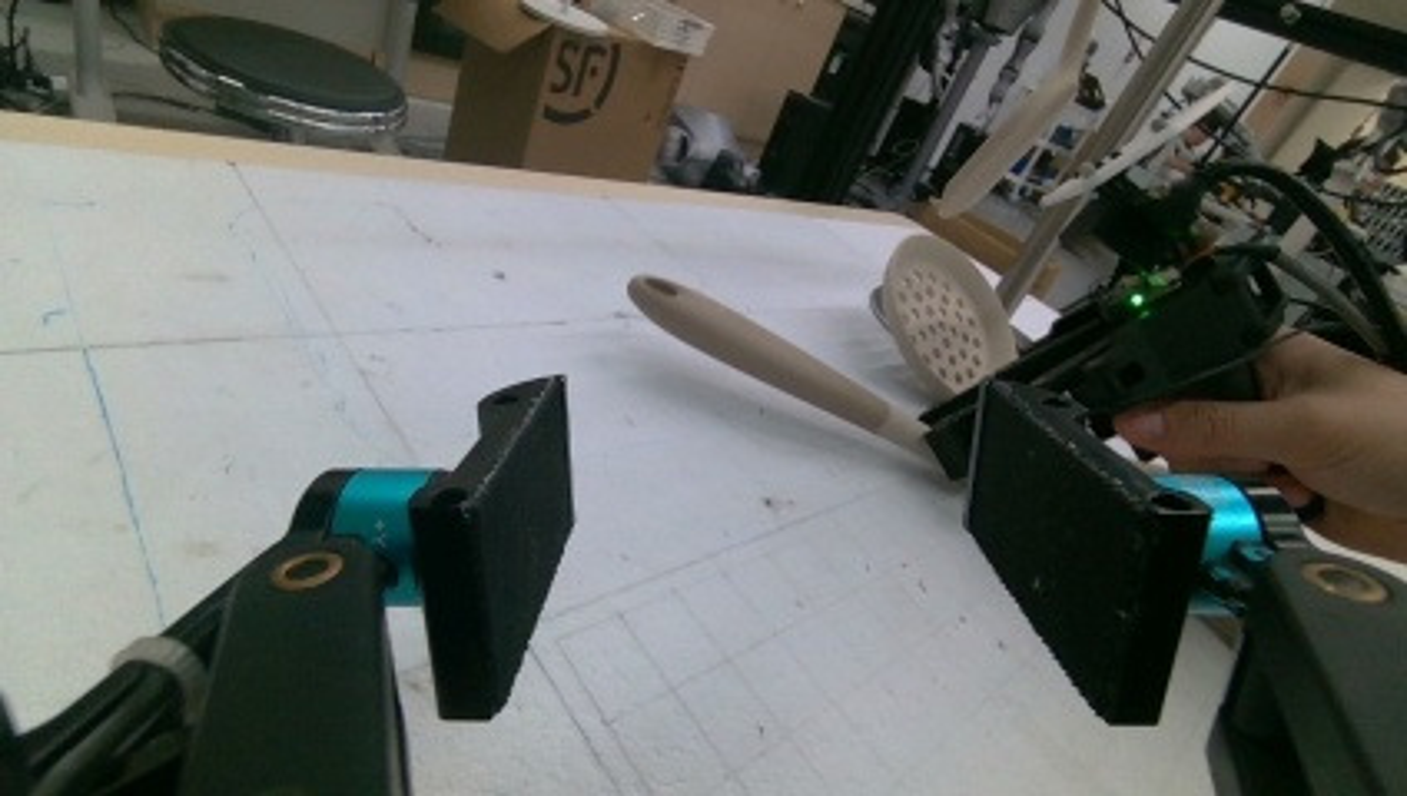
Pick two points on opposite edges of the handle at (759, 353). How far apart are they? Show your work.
Real size ≈ 14.1 cm
Edges: (633, 285), (924, 443)
Apparent size = √((924 - 633)² + (443 - 285)²) = 331 px
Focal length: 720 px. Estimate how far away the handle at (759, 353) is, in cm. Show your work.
Distance = focal length · real size / apparent size = 720 · 14.1 / 331 = 30.7 cm
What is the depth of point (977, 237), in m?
2.167
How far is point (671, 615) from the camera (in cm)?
19.5
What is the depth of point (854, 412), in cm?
30.2
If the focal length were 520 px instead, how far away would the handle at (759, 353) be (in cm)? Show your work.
Distance = focal length · real size / apparent size = 520 · 14.1 / 331 = 22.2 cm
